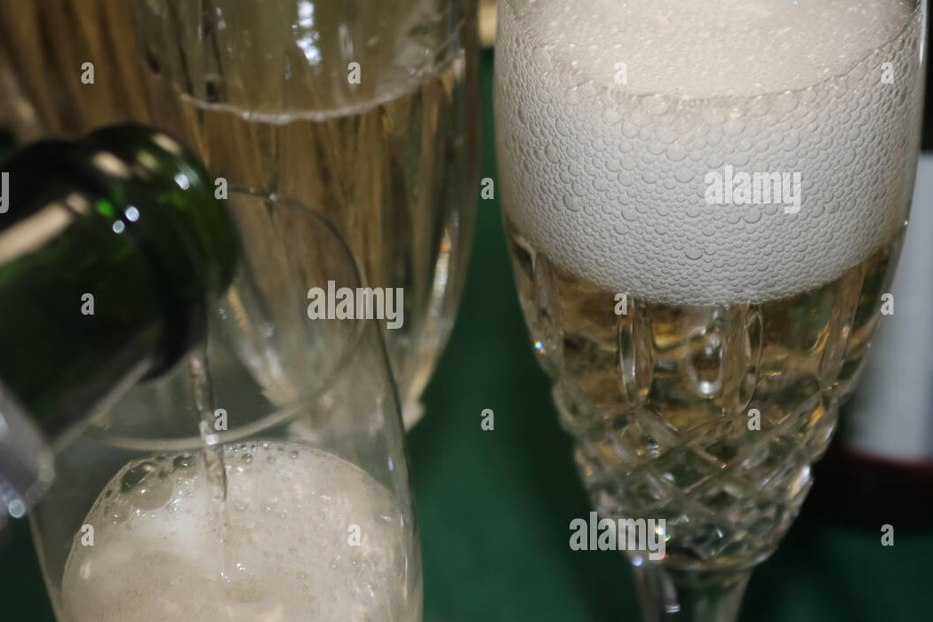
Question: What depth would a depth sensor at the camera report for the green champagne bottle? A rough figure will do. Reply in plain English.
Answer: 265 mm.

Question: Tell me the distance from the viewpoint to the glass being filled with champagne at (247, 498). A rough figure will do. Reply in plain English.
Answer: 304 mm.

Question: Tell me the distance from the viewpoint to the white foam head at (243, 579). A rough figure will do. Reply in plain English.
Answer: 300 mm or so.

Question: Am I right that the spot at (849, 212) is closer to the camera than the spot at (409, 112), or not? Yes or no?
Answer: yes

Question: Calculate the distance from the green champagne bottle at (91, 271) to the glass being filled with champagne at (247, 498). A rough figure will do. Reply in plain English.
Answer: 54 mm

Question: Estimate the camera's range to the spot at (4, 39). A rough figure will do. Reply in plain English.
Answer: Maybe 379 mm.

